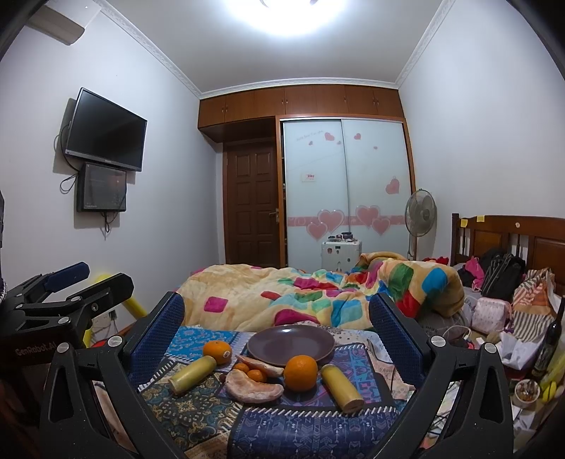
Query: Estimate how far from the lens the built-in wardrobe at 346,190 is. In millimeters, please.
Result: approx. 2251 mm
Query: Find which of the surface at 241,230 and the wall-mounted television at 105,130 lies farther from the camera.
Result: the surface at 241,230
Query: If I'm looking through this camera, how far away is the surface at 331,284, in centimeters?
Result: approx. 118.4 cm
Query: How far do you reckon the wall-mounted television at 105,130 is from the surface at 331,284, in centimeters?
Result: approx. 172.4 cm
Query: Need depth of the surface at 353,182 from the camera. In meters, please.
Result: approx. 2.228 m
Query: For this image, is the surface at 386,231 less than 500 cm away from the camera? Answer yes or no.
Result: yes
